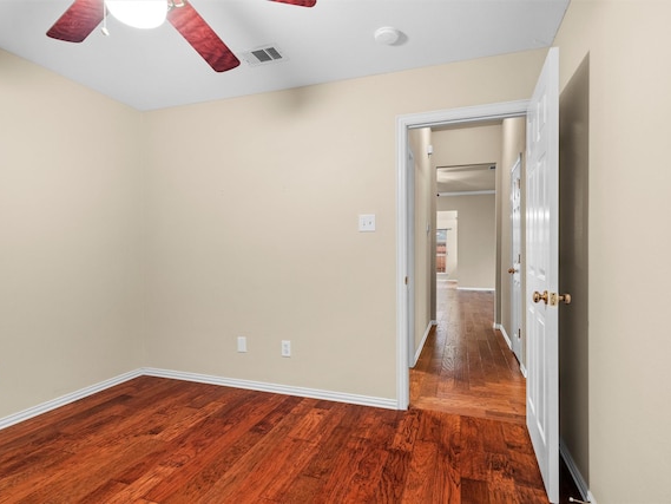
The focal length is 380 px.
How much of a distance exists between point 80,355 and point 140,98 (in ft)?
6.91

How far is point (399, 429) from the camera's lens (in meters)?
2.42

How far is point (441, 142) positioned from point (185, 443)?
4.88m

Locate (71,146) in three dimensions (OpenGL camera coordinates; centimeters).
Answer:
(-197, 78, -282)

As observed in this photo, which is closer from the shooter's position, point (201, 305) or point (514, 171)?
point (201, 305)

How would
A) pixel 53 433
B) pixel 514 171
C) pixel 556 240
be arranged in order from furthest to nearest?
pixel 514 171 → pixel 53 433 → pixel 556 240

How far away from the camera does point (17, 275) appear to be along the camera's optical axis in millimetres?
2471

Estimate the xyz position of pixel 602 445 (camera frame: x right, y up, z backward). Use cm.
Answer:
(105, -76, -153)

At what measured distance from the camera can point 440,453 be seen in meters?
2.13

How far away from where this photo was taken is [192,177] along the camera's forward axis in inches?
129

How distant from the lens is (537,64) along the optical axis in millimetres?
2417

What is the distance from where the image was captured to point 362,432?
2367 millimetres

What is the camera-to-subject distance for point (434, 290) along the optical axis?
6.03 m

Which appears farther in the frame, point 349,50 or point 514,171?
point 514,171

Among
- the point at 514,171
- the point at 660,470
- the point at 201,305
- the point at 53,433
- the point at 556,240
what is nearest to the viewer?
the point at 660,470

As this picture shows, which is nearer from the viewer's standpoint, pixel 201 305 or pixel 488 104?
pixel 488 104

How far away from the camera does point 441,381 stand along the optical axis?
130 inches

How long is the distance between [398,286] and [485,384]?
1.31 meters

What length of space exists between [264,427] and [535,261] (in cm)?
189

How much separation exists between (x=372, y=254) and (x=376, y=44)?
4.42 feet

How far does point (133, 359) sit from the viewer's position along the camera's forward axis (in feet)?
11.0

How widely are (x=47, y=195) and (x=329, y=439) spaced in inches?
99.8

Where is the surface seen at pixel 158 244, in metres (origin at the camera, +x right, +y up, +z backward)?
(-1.58, 0.06, -3.39)
